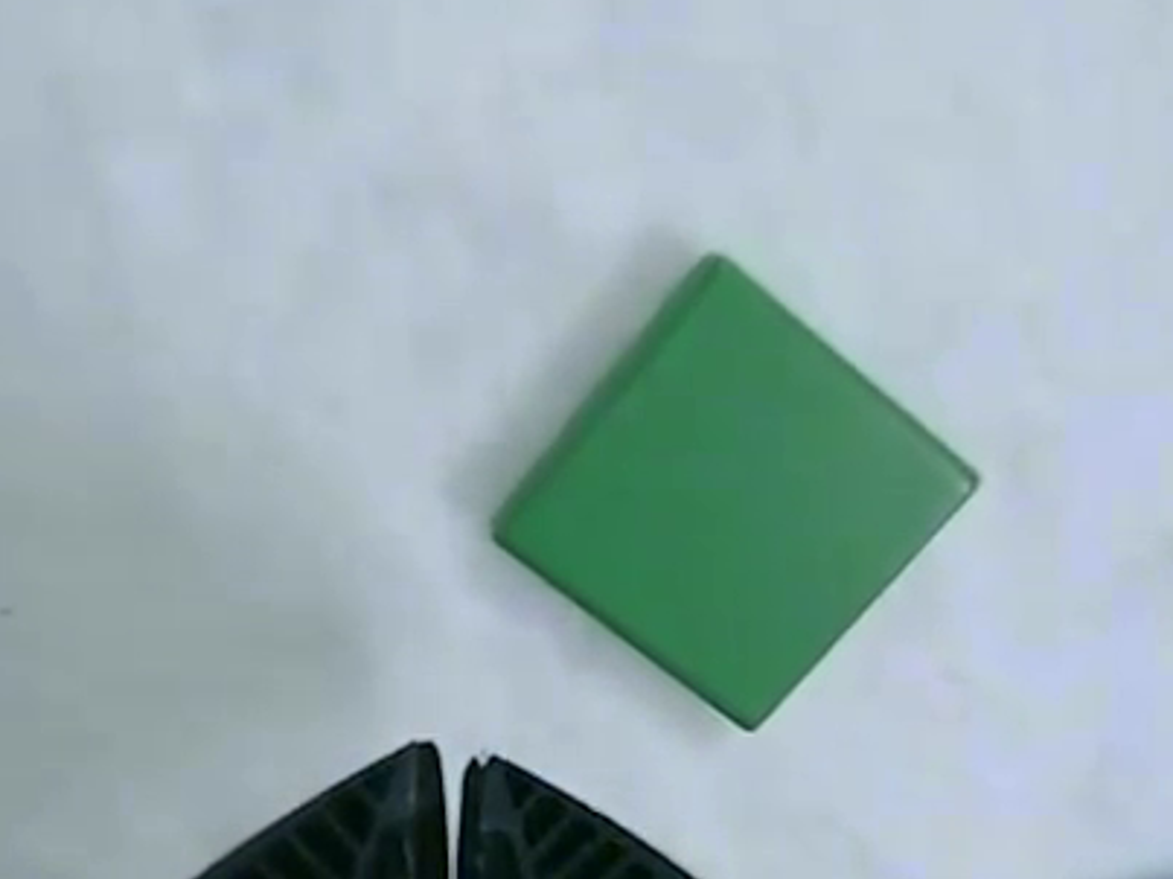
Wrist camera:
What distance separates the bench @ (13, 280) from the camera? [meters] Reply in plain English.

From where the picture was taken, the bench @ (13, 280) is about 0.139 m away.

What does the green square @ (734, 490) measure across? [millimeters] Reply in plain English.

The real width of the green square @ (734, 490) is roughly 36 mm.

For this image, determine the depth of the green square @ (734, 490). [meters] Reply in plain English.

Measured from the camera, the green square @ (734, 490) is 0.135 m away.

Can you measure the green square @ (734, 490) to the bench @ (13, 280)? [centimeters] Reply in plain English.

Between the green square @ (734, 490) and the bench @ (13, 280), the distance is 7.9 cm.

